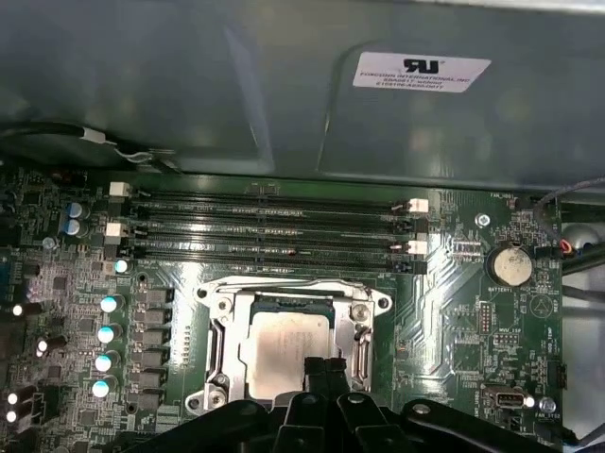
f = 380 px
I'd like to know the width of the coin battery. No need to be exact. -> Around 23 millimetres
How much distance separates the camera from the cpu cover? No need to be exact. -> Around 188 millimetres
